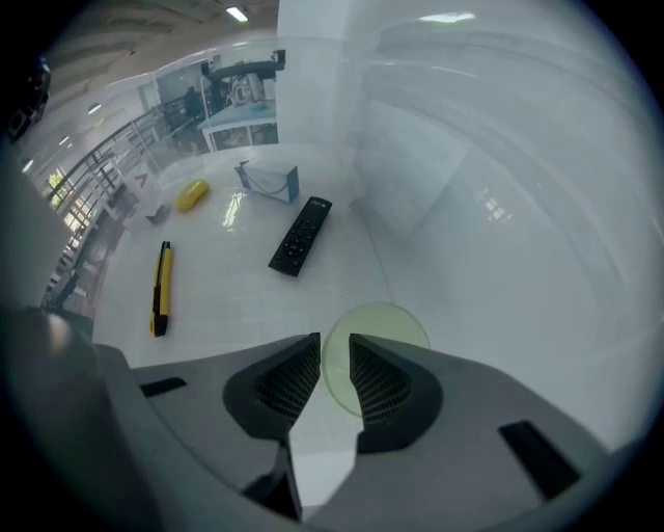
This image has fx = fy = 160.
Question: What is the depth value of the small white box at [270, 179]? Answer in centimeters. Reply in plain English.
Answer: Seen from the camera, the small white box at [270, 179] lies at a depth of 24.5 cm.

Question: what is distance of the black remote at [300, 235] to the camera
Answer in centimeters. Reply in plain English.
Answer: Seen from the camera, the black remote at [300, 235] lies at a depth of 22.9 cm.

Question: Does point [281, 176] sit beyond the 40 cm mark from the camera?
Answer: No.

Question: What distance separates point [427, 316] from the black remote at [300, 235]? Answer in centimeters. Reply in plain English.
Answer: Point [427, 316] and the black remote at [300, 235] sit about 21.7 cm from each other.

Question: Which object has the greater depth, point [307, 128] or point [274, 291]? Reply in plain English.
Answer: Of the pair point [307, 128] and point [274, 291], the one farther out is point [307, 128].

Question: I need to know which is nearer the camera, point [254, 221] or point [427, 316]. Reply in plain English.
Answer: In the comparison between point [254, 221] and point [427, 316], the closer to the camera is point [427, 316].

